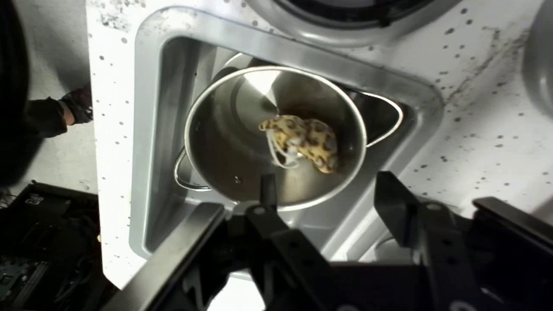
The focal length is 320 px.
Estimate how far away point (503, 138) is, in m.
0.211
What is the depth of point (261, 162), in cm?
26.6
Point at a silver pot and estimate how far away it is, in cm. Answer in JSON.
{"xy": [231, 132], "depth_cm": 25.0}
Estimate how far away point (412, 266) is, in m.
0.091
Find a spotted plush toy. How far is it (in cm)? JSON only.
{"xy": [296, 135], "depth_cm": 22.3}
